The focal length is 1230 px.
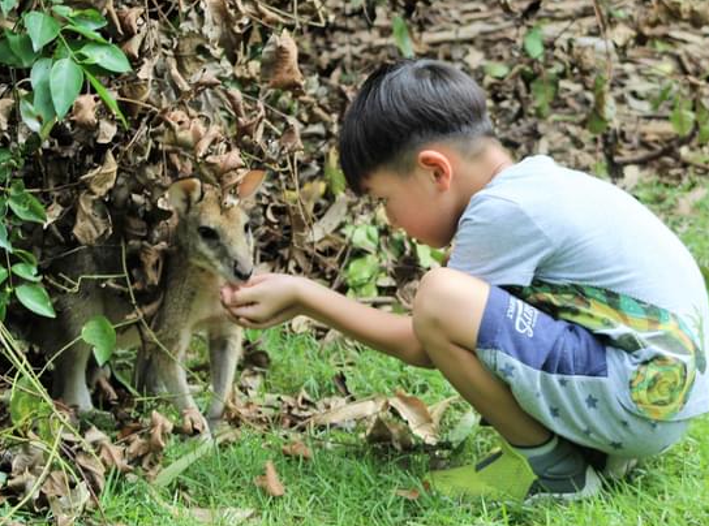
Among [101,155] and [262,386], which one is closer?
[101,155]

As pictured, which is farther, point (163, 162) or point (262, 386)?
point (262, 386)

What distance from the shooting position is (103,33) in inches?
149

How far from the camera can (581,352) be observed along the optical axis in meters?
3.42

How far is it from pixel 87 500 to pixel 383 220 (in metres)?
2.44

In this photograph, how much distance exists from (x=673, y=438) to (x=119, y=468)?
1.59m

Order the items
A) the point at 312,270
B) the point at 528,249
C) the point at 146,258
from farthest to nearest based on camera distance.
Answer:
the point at 312,270
the point at 146,258
the point at 528,249

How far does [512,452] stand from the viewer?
358 cm

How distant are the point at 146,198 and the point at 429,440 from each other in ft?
3.95

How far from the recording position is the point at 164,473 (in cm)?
377

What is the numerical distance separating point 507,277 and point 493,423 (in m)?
0.46

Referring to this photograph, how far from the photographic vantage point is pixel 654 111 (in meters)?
6.62

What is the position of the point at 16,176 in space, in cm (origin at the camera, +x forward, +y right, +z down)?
(373, -103, -26)

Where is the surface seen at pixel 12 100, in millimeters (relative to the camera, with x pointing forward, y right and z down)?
(3462, -968, -459)

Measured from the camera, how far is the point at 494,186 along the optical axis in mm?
3463

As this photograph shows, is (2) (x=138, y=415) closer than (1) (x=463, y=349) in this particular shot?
No

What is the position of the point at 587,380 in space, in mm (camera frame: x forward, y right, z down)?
(3407, 644, 327)

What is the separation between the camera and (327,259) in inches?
204

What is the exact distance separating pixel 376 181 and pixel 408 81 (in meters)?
0.31

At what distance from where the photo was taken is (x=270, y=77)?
13.0ft

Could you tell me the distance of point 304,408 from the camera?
4361 millimetres

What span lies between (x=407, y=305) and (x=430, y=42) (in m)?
2.30

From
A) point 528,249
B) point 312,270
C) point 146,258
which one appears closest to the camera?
point 528,249
